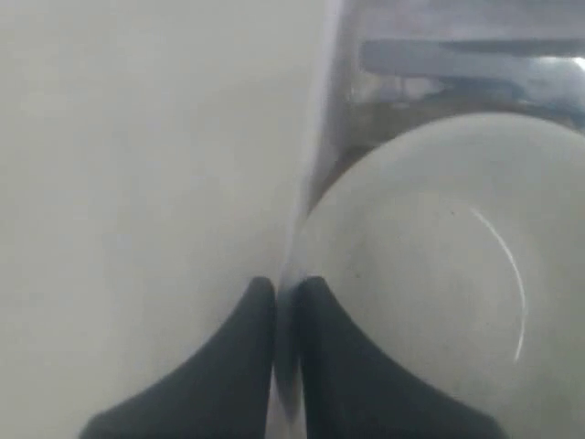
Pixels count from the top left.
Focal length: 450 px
How far from the camera would you say the spot at 30,101 is (millimeters)? Answer: 232 mm
What's the camera depth reading for the spot at 65,330 (millimeters)? Answer: 223 mm
Which is the far one, the spot at 362,368 or the spot at 487,293? Answer: The spot at 487,293
Estimate the distance from the camera to the spot at 151,67. Give it in millimeters. Answer: 234 mm
More than 500 mm between the camera and the spot at 34,326? Answer: No
The spot at 226,179 is how far from the camera (millimeters)? Answer: 229 mm
